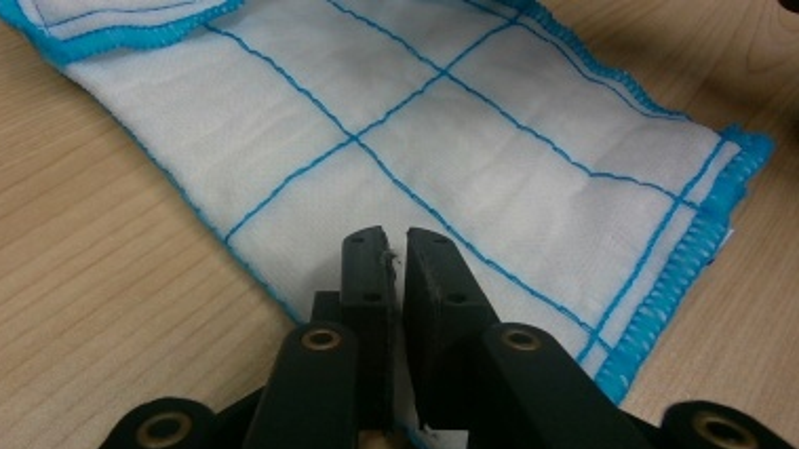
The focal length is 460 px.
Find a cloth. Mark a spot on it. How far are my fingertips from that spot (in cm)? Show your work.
Where the fingertips would meet: at (391, 283), depth ≈ 11.4 cm
Cloth: at (332, 116), depth ≈ 14.1 cm
Ahead = object depth − fingertip depth = 14.1 − 11.4 = 2.7 cm
Right of the fingertips ≈ -1.6 cm
Down from the fingertips ≈ -5.0 cm
Total distance = √(ahead² + right² + down²) = √(2.7² + (-1.6)² + (-5.0)²) = 5.9 cm
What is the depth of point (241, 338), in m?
0.107
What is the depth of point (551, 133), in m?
0.148
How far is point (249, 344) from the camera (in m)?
0.106
